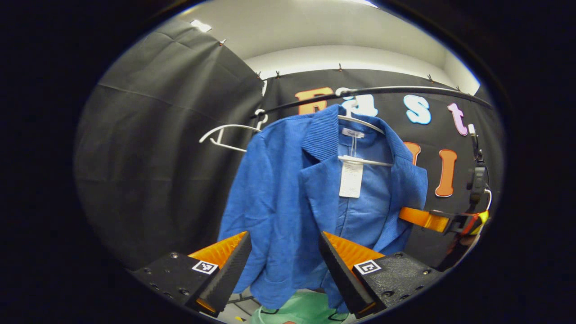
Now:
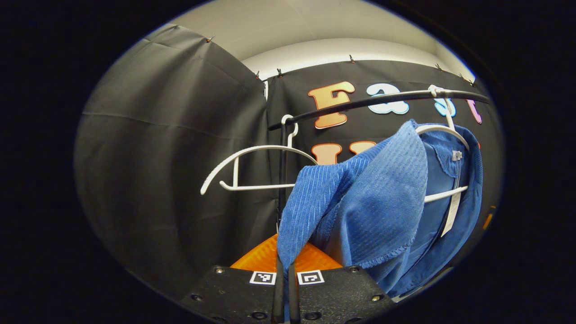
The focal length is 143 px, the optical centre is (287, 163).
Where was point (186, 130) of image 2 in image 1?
[195, 114]
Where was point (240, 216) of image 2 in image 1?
[223, 184]
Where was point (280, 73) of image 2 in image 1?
[278, 74]
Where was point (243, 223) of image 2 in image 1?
[224, 191]
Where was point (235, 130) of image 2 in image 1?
[232, 118]
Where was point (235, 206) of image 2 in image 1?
[220, 176]
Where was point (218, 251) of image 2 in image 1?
[199, 211]
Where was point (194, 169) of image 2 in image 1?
[196, 141]
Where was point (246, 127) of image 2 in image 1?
[241, 116]
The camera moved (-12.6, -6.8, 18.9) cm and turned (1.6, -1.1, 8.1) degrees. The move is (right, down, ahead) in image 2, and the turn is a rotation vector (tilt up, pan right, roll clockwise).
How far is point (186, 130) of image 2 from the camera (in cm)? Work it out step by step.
Match in image 1: (195, 114)
Lens distortion: too large to triangulate
Estimated depth ≈ 41.7 cm
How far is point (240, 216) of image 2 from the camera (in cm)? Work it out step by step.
Match in image 1: (223, 184)
Lens distortion: too large to triangulate
Estimated depth ≈ 63.5 cm
